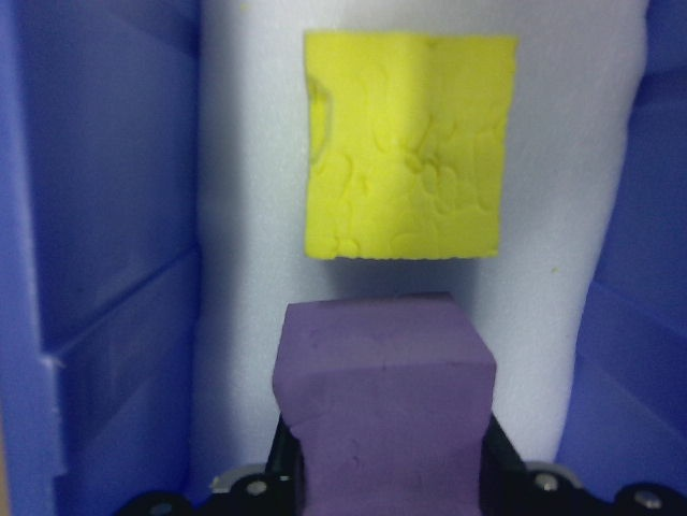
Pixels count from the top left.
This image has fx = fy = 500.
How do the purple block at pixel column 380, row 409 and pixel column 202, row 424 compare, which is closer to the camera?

It looks like the purple block at pixel column 380, row 409 is nearer.

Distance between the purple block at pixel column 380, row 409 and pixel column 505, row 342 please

About 0.115 m, straight-line.

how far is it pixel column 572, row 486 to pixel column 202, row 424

It comes to 0.172 m.

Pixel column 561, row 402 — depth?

Roughly 0.230 m.

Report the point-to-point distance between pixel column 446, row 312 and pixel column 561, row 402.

approx 0.120 m

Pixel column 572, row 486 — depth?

0.107 m, roughly.

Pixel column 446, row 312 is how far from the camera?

I'd estimate 0.148 m.

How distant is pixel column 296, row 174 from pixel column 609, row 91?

Roughly 0.132 m.

